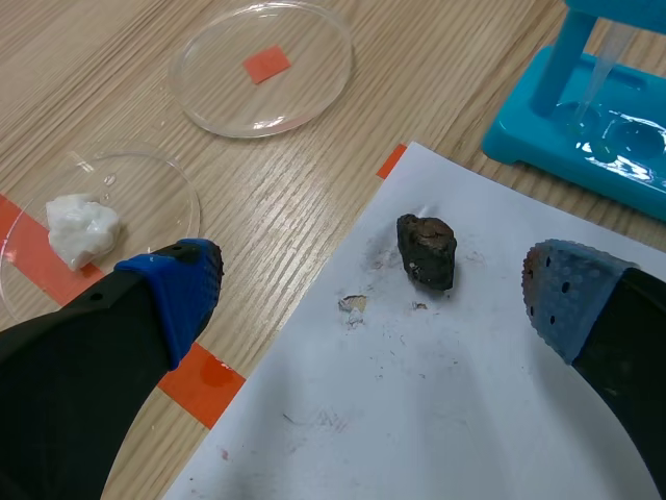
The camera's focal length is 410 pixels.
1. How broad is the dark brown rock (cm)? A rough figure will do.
around 2 centimeters
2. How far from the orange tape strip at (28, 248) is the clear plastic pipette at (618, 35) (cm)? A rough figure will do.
around 24 centimeters
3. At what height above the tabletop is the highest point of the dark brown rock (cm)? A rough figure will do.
around 2 centimeters
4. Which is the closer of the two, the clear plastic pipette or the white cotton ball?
the clear plastic pipette
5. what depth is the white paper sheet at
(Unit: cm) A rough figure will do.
around 14 centimeters
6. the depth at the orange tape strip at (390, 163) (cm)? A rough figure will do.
around 17 centimeters
